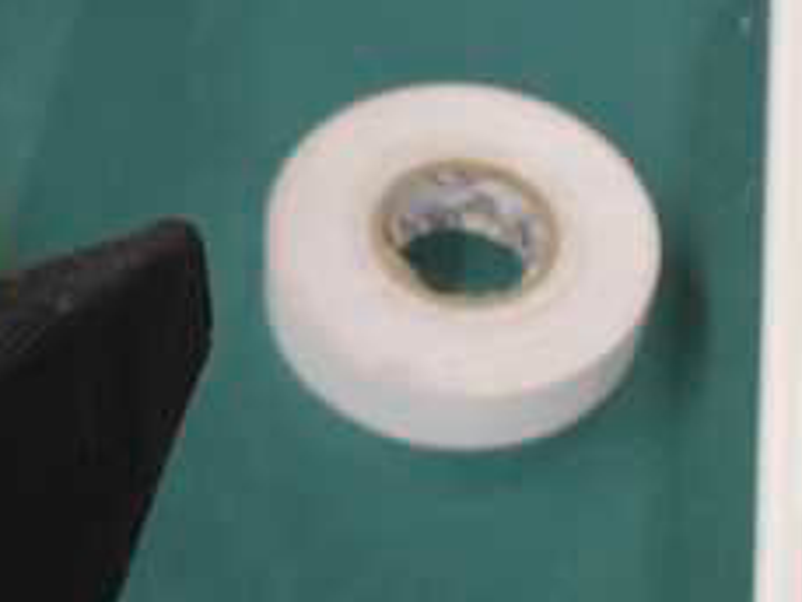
| the white roll span across | 74 mm |
| the white roll distance from viewpoint | 418 mm |
